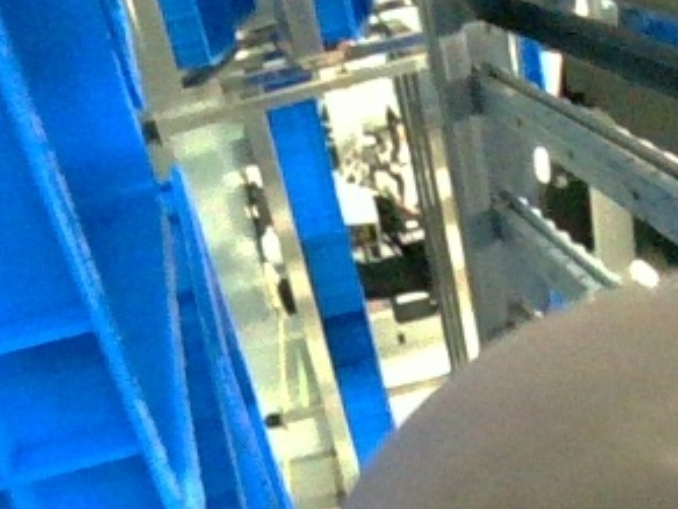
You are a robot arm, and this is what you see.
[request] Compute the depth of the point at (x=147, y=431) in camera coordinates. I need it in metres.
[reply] 0.172 m
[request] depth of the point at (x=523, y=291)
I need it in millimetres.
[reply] 954 mm
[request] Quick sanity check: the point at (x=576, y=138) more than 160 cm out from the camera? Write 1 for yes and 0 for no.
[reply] 0
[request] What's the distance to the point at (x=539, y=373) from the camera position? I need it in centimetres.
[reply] 7.5 cm
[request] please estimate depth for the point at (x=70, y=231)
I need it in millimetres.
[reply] 161 mm
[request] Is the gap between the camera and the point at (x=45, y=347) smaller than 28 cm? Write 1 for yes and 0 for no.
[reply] 1
